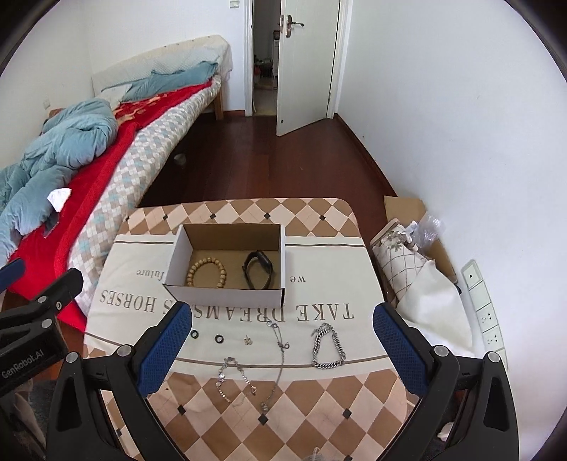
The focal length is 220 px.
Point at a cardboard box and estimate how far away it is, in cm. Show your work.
Pixel: (229, 244)
Opposite edges: (224, 307), (225, 224)
Span in pixels = √((225 - 224)² + (307 - 224)²) = 83 px
True span ≈ 13.8 cm
Distance from the camera = focal length × true span / span in pixels = 220 × 13.8 / 83 = 36.6 cm
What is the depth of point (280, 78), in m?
1.279
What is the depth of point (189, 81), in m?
1.278
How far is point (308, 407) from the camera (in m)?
0.244
